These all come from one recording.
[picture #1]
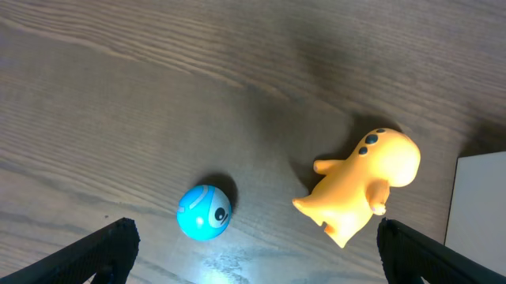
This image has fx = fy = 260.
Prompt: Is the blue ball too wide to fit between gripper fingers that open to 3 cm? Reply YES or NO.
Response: YES.

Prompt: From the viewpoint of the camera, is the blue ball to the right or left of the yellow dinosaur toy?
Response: Left.

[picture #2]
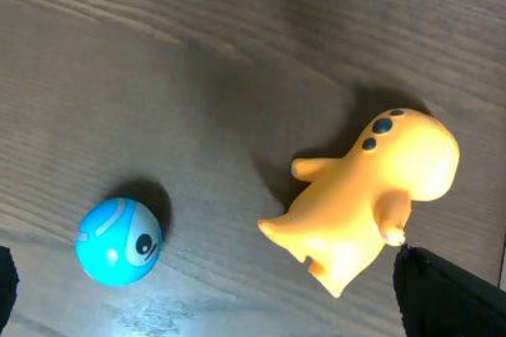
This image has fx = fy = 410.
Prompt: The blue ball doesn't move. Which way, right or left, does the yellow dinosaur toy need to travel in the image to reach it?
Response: Left.

